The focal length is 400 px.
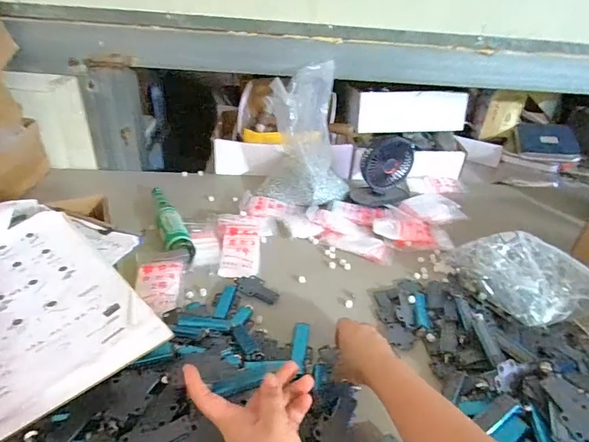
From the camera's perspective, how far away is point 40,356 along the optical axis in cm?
41.2

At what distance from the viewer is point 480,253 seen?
701 millimetres

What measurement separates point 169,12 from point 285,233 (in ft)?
1.753

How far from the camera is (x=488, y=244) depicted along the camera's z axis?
28.29 inches

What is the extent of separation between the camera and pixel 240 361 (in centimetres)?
50.5

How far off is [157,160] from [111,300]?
85.7 centimetres

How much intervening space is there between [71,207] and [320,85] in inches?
20.10

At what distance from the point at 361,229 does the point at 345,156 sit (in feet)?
0.844

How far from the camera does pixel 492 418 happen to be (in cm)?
48.6

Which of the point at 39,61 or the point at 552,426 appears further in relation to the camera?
the point at 39,61

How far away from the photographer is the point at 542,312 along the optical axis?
62.5 centimetres

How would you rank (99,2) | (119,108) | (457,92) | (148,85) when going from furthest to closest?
(148,85)
(457,92)
(119,108)
(99,2)

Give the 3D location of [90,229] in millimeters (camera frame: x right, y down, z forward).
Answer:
(-303, 12, 593)

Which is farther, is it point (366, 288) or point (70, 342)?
point (366, 288)

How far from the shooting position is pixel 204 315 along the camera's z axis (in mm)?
615

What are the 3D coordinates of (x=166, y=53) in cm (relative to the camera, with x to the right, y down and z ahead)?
(-28.9, -37.8, 90.2)

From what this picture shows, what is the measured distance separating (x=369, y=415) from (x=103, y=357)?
311 mm

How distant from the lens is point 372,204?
90.4 centimetres

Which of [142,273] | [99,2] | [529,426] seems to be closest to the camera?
[529,426]

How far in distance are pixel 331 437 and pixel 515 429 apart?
221mm

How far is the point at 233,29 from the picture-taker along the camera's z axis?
2.776 feet

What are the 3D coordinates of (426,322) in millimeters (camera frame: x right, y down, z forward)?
(209, 160, 632)

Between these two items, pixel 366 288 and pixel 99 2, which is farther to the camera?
pixel 99 2
